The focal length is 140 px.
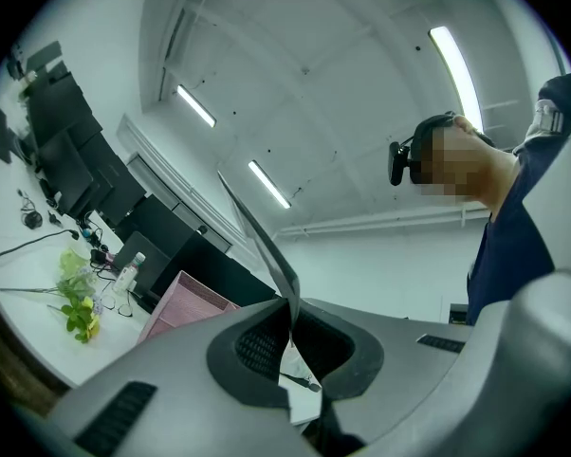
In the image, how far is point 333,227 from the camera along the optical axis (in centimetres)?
268.9

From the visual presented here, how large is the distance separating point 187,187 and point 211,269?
9.666 ft

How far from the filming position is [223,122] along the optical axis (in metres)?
2.459

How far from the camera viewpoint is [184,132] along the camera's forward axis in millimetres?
2584

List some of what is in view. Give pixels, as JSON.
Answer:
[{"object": "notebook", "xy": [262, 235]}]

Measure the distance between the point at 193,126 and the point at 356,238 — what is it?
4.426 m

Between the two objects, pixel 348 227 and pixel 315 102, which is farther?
pixel 348 227

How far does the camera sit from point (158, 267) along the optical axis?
0.529m

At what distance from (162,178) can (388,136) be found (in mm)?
4245

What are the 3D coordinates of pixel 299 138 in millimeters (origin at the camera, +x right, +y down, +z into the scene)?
(230, -1514, 2180)

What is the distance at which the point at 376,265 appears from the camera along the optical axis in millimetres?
1930

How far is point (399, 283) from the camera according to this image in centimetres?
153.7

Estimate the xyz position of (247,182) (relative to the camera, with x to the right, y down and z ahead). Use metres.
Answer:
(-1.011, -1.215, 3.609)

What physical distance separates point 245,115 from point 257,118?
0.908 feet

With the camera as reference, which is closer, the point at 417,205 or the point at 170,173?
the point at 417,205

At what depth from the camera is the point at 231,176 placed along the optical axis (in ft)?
11.026

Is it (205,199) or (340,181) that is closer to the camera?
(340,181)

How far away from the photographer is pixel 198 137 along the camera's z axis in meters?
2.795
